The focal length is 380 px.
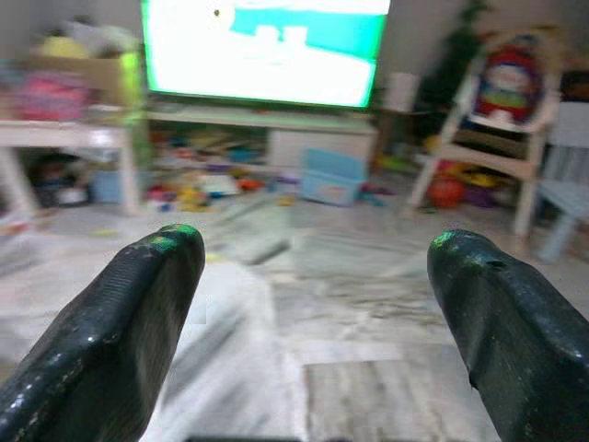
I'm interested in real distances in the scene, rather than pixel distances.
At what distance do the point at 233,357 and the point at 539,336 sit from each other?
108.6 centimetres

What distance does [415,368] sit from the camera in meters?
1.097

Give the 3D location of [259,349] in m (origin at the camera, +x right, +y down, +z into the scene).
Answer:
(-0.108, 0.378, 1.092)

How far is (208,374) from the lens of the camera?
100.5 cm

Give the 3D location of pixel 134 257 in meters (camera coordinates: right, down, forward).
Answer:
(-0.032, 0.007, 0.074)

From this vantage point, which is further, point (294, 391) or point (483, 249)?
point (294, 391)

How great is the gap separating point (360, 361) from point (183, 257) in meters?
1.106

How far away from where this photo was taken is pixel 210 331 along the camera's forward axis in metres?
1.125

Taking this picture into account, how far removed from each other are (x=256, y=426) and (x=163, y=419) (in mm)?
224

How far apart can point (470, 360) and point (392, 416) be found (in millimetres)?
1028

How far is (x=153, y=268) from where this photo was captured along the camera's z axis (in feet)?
0.233

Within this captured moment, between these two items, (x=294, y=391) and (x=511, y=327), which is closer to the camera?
(x=511, y=327)

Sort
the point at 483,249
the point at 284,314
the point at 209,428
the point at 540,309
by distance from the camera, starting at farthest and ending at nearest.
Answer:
1. the point at 284,314
2. the point at 209,428
3. the point at 483,249
4. the point at 540,309

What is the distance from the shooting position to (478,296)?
77 millimetres

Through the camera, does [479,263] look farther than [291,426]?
No

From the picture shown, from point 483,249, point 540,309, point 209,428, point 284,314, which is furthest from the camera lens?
point 284,314

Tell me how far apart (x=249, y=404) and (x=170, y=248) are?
99.4cm

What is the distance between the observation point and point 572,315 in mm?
61

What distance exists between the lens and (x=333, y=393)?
1.002 m

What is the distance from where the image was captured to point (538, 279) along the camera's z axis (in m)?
0.069

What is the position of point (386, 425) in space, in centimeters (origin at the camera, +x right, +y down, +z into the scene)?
(22.5, 52.2, 94.5)

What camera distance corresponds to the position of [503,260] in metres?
0.075

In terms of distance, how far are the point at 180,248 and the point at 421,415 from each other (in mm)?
1088
